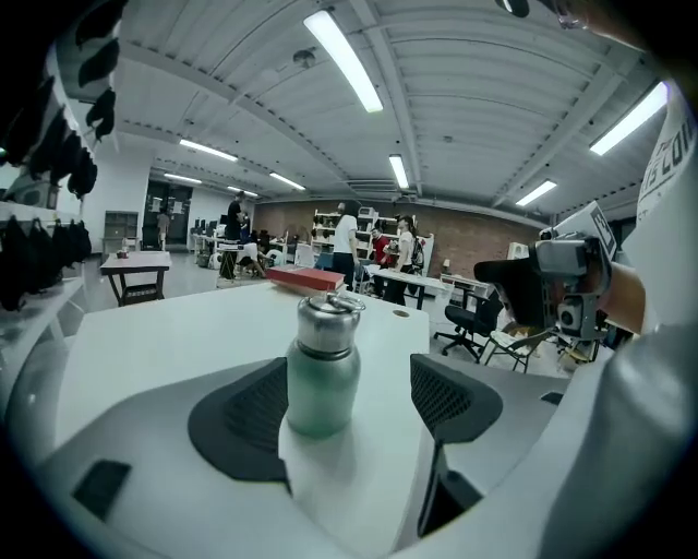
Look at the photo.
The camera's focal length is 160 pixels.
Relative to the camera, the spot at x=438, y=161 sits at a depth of 2.5 m.
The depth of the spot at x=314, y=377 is 0.1 m.
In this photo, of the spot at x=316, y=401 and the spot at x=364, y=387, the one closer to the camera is the spot at x=316, y=401.
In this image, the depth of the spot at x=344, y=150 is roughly 2.8 m.
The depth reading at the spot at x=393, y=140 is 2.3 m.
